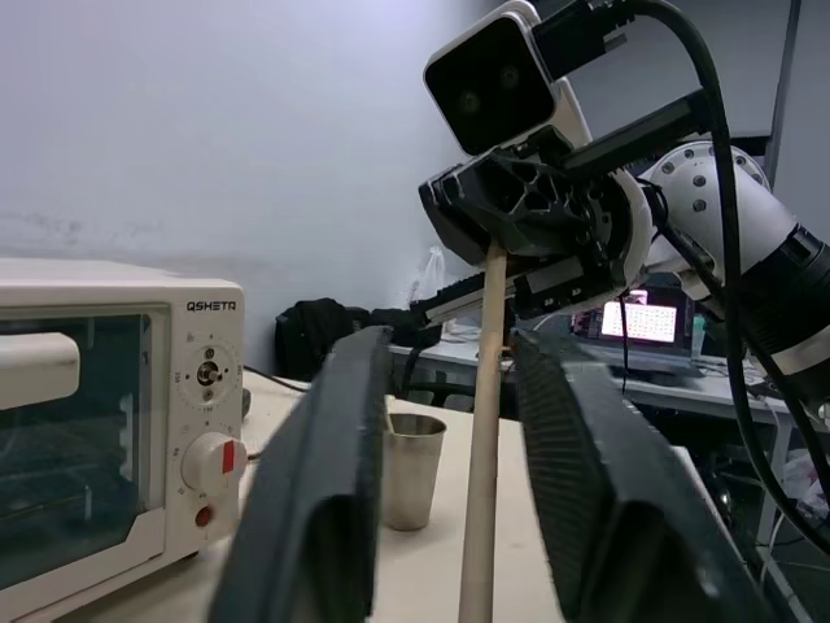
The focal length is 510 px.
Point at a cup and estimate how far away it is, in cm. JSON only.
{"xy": [411, 469], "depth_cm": 43.7}
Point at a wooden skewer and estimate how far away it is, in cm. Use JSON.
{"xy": [484, 430], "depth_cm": 10.3}
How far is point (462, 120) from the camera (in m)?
0.206
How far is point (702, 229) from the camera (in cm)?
25.8
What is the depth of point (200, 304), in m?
0.331
